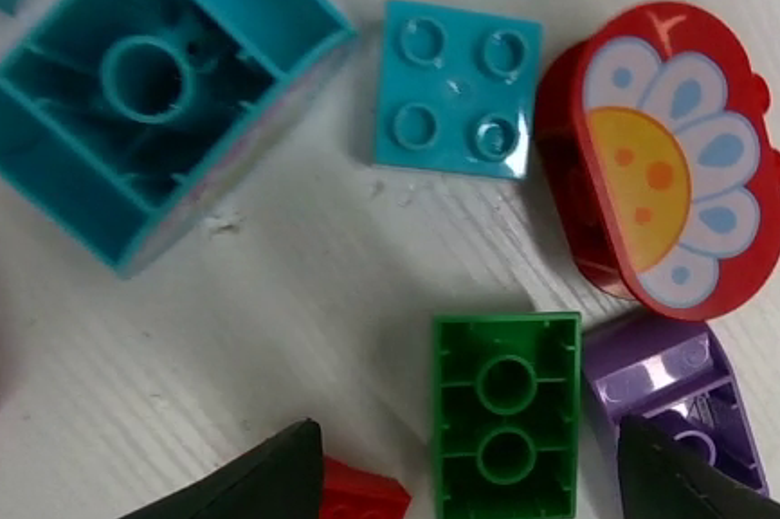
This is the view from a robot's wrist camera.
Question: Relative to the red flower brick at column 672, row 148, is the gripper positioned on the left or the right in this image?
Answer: left

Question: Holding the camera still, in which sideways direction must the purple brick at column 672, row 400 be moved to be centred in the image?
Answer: left

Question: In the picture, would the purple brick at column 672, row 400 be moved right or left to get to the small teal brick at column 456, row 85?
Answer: left

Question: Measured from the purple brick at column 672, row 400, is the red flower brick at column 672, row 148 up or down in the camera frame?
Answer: up

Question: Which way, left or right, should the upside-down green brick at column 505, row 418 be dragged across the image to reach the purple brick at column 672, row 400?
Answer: right

